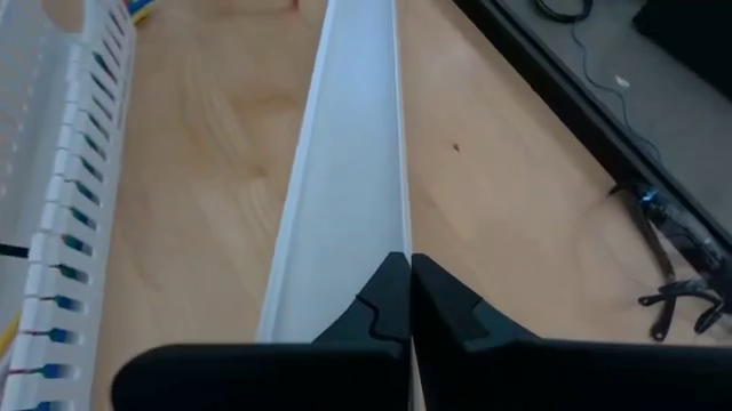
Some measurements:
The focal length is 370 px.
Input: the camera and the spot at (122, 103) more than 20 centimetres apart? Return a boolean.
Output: true
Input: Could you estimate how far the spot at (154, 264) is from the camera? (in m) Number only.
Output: 0.207
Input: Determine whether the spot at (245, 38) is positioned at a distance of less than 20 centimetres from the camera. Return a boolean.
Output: false
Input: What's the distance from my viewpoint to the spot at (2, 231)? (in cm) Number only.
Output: 20.6
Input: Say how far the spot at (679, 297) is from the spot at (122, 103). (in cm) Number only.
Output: 37.8
